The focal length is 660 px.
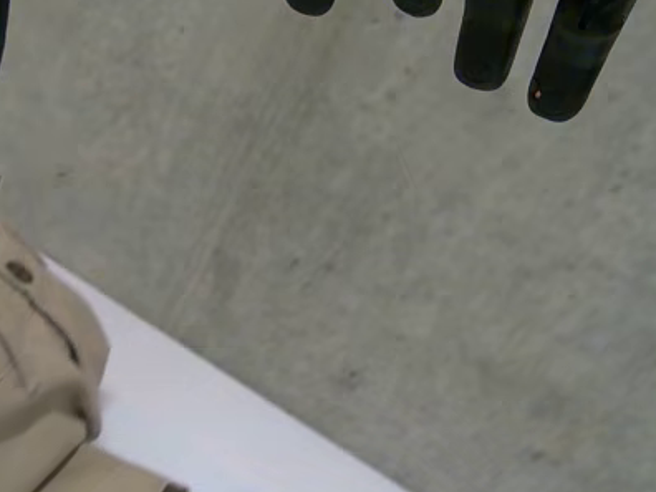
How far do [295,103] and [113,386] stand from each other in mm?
345

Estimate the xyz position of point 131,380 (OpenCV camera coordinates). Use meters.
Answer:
(-0.198, 0.135, 0.644)

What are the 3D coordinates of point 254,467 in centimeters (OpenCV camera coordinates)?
(-7.0, 21.0, 60.8)

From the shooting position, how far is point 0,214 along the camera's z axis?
0.802 meters

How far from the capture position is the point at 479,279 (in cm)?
66.3

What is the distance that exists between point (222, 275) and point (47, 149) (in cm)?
27.4

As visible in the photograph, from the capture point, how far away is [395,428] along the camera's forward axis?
0.696 metres

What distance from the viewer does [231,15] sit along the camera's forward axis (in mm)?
708

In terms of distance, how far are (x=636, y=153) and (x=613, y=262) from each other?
0.103 m

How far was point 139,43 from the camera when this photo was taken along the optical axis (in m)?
0.737

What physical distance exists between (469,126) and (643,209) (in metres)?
0.177

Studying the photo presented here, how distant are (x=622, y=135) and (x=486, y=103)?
126 mm

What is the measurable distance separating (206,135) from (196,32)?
0.113m

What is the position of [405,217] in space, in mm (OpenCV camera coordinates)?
(78, -29, 677)

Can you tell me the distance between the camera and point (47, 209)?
785 mm

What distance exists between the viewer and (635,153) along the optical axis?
0.619 meters

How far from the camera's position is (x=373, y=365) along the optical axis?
0.697m

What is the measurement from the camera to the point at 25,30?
774mm
